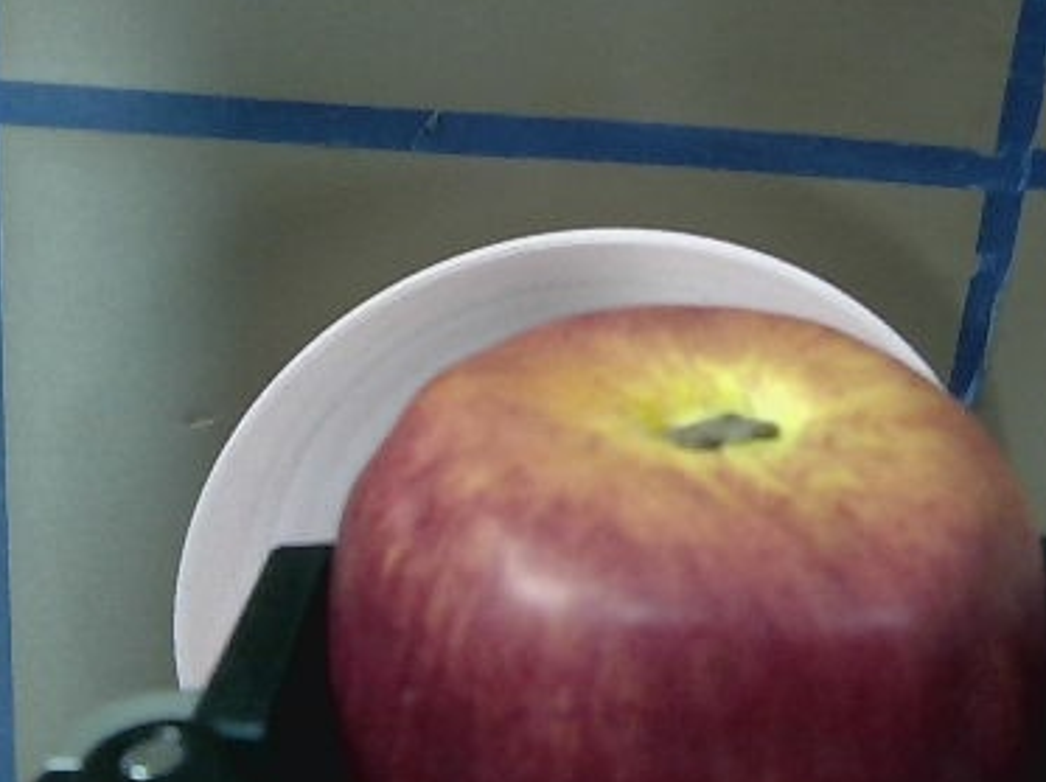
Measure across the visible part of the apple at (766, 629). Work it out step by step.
Actual size ≈ 7.0 cm
Opposite edges: (329, 629), (1044, 629)
Size in pixels = 1044 - 329 = 715 px
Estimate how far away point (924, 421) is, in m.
0.137
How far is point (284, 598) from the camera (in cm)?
13.4
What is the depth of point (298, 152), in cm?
29.9
